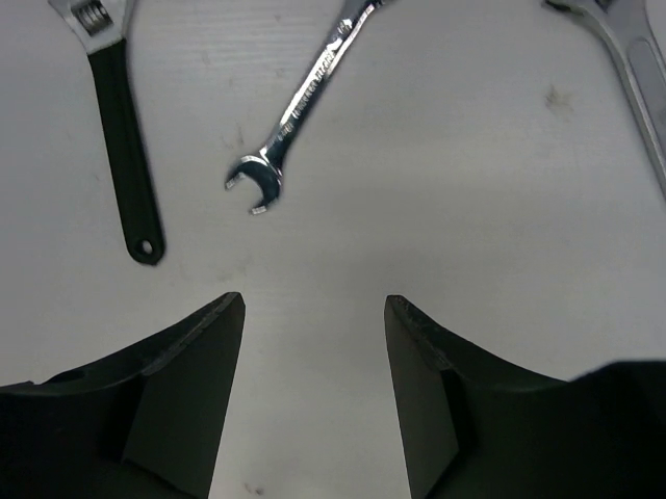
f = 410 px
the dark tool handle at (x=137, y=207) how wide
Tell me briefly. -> The breadth of the dark tool handle at (x=137, y=207) is about 0.022 m.
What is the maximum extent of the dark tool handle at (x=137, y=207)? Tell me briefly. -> Judging from the image, the dark tool handle at (x=137, y=207) is about 0.130 m long.
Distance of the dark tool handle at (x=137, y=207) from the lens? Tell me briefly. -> The camera sees the dark tool handle at (x=137, y=207) at a depth of 0.255 m.
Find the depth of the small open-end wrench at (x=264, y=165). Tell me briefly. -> The range from the camera to the small open-end wrench at (x=264, y=165) is 0.253 m.
